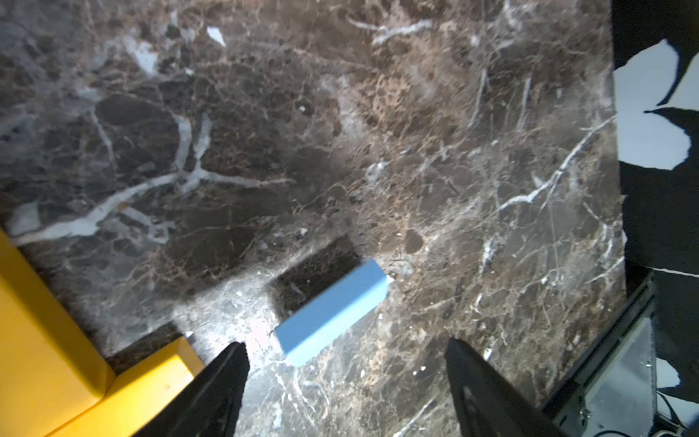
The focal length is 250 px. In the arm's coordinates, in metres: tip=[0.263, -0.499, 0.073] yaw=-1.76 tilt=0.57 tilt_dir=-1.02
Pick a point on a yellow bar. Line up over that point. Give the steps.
Yellow bar: at (151, 374)
Going straight down, the gripper lands at: (325, 324)
Gap right in the image ≈ -0.069 m
Gap up in the image ≈ -0.011 m
Image right, in the arm's axes = (cos(yaw), sin(yaw)) = (cos(-1.76), sin(-1.76)) = (-0.188, -0.982)
Image up, in the arm's axes = (-sin(yaw), cos(yaw)) = (0.982, -0.188)
Move = gap right · image right + gap up · image up = -0.069 · (-0.188, -0.982) + (-0.011) · (0.982, -0.188) = (0.002, 0.070) m
Target = tip + move = (0.263, -0.499) + (0.002, 0.070) = (0.265, -0.429) m
Length of the move = √(0.002² + 0.070²) = 0.070 m
Lined up already (within 0.02 m)? 0.070 ≥ 0.02, so no
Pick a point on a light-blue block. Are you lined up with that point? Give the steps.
Light-blue block: at (333, 311)
Going straight down, the gripper lands at: (325, 324)
Gap right in the image ≈ 0.005 m
Gap up in the image ≈ 0.005 m
Image right, in the arm's axes = (cos(yaw), sin(yaw)) = (cos(-1.76), sin(-1.76)) = (-0.188, -0.982)
Image up, in the arm's axes = (-sin(yaw), cos(yaw)) = (0.982, -0.188)
Move = gap right · image right + gap up · image up = 0.005 · (-0.188, -0.982) + 0.005 · (0.982, -0.188) = (0.004, -0.006) m
Target = tip + move = (0.263, -0.499) + (0.004, -0.006) = (0.267, -0.505) m
Length of the move = √(0.004² + (-0.006)²) = 0.007 m
Lined up (within 0.02 m)? 0.007 < 0.02, so yes
